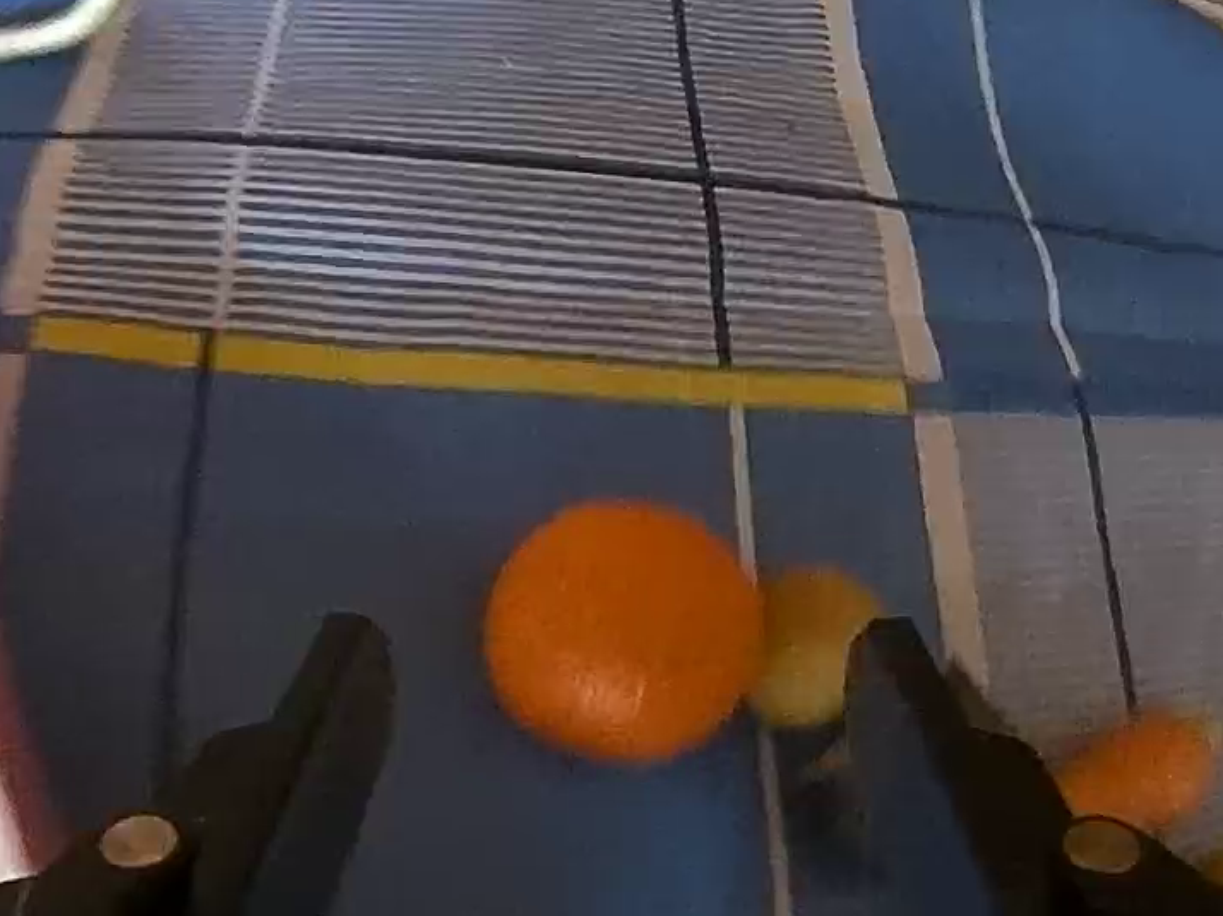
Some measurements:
Q1. What does the orange located at 619,637 measure across? Use m. Roughly is fine. Tell me briefly.
A1. The orange located at 619,637 is approximately 0.04 metres in width.

Q2. Depth to the orange located at 619,637, please. Use m. Roughly is fine. Tell me briefly.
A2. The z-distance from the camera to the orange located at 619,637 is 0.13 metres.

